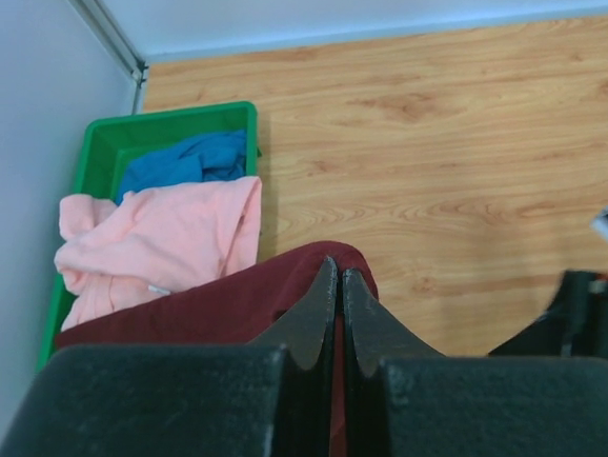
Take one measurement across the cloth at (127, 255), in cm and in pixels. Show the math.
Physical span ≈ 23.1 cm
Endpoints: (56, 263), (258, 242)
Span in pixels = √((258 − 56)² + (263 − 242)²) = 203 px
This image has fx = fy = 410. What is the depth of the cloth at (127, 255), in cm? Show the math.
Depth = focal length × physical span ÷ span in pixels = 410 × 23.1 ÷ 203 = 46.7 cm
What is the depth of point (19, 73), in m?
0.494
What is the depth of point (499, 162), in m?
0.579
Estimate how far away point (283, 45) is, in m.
0.706
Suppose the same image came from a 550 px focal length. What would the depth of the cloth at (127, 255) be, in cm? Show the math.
Depth = focal length × physical span ÷ span in pixels = 550 × 23.1 ÷ 203 = 62.6 cm
